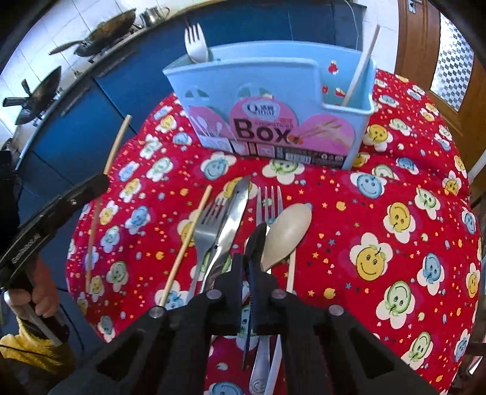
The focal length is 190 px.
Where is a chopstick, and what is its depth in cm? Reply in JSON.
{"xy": [127, 119], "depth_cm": 13.3}
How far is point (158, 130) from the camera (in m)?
0.28
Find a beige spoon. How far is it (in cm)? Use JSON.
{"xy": [291, 225], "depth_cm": 14.0}
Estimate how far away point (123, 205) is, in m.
0.22
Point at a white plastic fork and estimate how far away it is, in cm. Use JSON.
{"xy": [198, 56], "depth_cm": 15.1}
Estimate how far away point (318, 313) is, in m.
0.07
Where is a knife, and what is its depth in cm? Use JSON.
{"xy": [238, 199], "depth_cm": 17.2}
